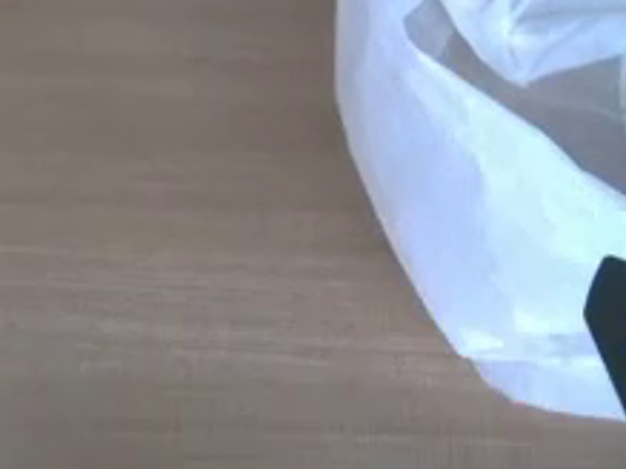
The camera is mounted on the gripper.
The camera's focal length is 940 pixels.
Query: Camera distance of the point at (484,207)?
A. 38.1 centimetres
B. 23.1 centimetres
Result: A.
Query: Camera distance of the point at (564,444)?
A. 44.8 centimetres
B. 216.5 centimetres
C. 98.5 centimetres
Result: A.
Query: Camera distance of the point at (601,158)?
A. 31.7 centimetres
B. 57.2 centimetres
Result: B.
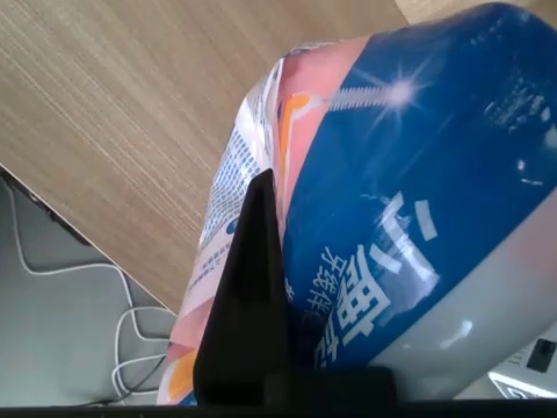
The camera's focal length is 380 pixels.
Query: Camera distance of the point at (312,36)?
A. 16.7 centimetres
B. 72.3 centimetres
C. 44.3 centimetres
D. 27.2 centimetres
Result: C.
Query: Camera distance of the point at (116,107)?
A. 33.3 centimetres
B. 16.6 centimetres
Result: A.
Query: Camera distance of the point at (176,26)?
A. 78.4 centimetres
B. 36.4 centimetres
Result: B.
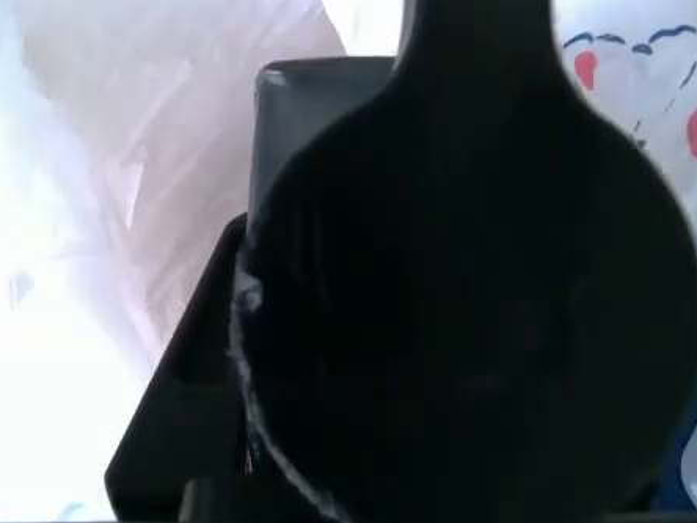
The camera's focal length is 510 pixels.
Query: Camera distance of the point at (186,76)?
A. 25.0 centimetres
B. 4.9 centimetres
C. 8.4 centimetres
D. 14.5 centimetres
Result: A.
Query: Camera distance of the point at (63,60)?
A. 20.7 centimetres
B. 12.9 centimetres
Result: A.
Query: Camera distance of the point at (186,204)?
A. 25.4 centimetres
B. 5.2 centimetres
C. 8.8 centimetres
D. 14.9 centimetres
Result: A.
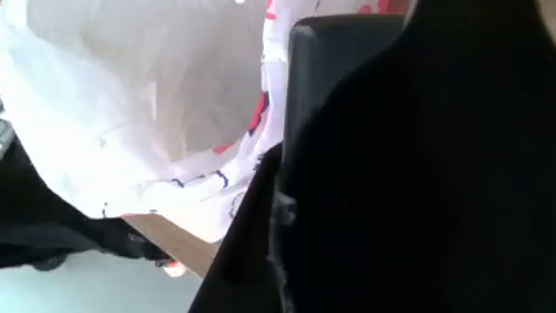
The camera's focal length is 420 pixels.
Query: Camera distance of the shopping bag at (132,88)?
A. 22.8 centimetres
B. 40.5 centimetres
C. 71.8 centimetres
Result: B.
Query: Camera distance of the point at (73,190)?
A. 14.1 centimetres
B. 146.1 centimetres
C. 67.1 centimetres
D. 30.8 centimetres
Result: D.
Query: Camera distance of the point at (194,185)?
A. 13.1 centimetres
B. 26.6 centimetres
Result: B.
